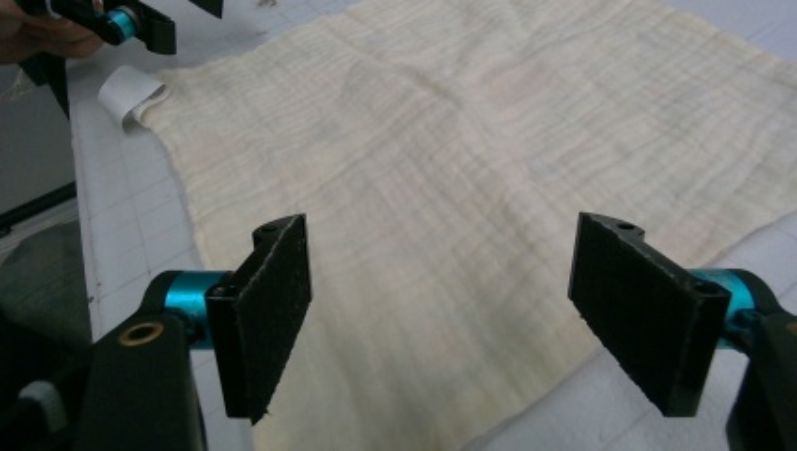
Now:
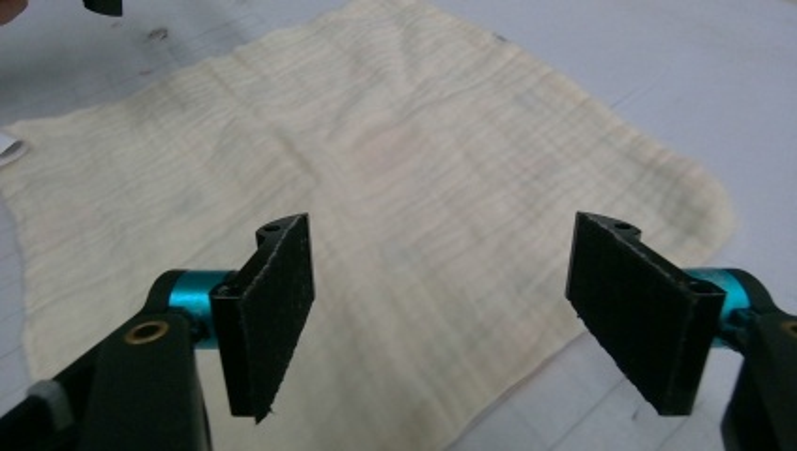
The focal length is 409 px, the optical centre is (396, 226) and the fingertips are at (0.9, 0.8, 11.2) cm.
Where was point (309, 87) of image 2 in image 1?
[424, 36]
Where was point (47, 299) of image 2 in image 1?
[210, 209]
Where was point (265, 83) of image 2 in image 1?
[381, 35]
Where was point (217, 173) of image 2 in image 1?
[349, 107]
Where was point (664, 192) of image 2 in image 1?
out of view
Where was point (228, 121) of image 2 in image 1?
[352, 64]
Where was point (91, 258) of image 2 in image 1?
[242, 176]
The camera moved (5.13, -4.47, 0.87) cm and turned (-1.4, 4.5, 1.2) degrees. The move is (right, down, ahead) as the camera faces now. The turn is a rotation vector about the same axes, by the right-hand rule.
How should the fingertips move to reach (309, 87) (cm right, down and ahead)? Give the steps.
Same point in image 1: (424, 36)
Lens distortion: small
With the camera's turn undone = (424, 36) rotated by (1.4, -4.5, -1.2) degrees = (388, 24)
Disparity in x = 388 - 309 = 79 px
Pixels from centre = 388 - 396 = -8 px
Depth = (focal length × move right - pixels from centre × move ahead) / disparity = (409 × 5.13 - (-8) × 0.87) / 79 = (2098.17 - (-6.96)) / 79 = 2105.13 / 79 = 26.6 cm
Right of the camera = (x - centre x) × depth / focal length = (309 - 396) × 26.6 / 409 = -5.7 cm
Down from the camera = (y - centre y) × depth / focal length = (87 - 226) × 26.6 / 409 = -9.0 cm
Offset = (right, down, depth) - fingertips = (-5.7, -9.0, 26.6) - (0.9, 0.8, 11.2) = (-6.6, -9.8, 15.4) cm
Between the fingers? no
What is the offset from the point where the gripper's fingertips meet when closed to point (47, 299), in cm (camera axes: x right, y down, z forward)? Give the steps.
Same point in image 1: (210, 209)
Lens distortion: small
With the camera's turn undone = (210, 209) rotated by (1.4, -4.5, -1.2) degrees = (169, 202)
Disparity in x = 169 - 47 = 122 px
Pixels from centre = 169 - 396 = -227 px
Depth = (focal length × move right - pixels from centre × move ahead) / disparity = (409 × 5.13 - (-227) × 0.87) / 122 = (2098.17 - (-197.49)) / 122 = 2295.66 / 122 = 18.8 cm
Right of the camera ≈ -16.2 cm
Down from the camera ≈ 3.4 cm
Offset = (right, down, depth) - fingertips = (-16.2, 3.4, 18.8) - (0.9, 0.8, 11.2) = (-17.1, 2.6, 7.6) cm
Between the fingers? no
